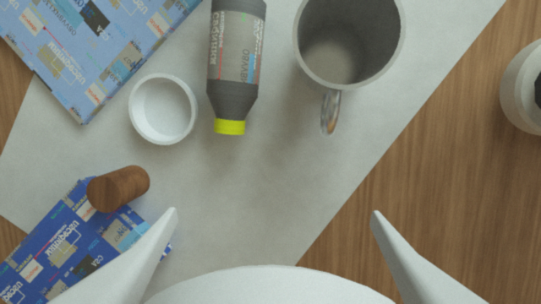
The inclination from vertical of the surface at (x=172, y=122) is 90 degrees.
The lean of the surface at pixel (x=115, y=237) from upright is 79 degrees.
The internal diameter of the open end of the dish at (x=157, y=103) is 2.6 in.
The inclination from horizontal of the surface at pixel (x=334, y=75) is 0 degrees.
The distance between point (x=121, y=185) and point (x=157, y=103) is 3.7 in.
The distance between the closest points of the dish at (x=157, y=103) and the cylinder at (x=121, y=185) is 1.6 in.
